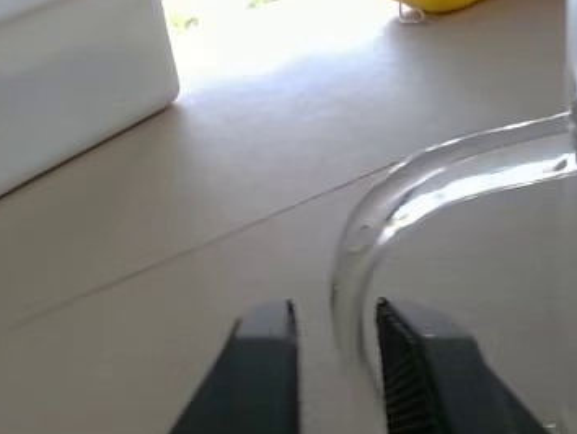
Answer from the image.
how far behind the point at 83,353, depth-wise, is the point at 82,225?
(A) 10.4 inches
(B) 3.7 inches
(C) 17.5 inches
(D) 6.2 inches
=> B
Is the point at 225,134 located more distant from the camera compared to the point at 486,395?
(A) Yes
(B) No
=> A
Need the closer of the point at 57,177 and the point at 206,317 to the camera.
(A) the point at 206,317
(B) the point at 57,177
=> A
Work out how far the point at 240,101 is from the camera's viewpoint.
(A) 3.9 inches
(B) 6.4 inches
(C) 10.3 inches
(D) 16.7 inches
=> D
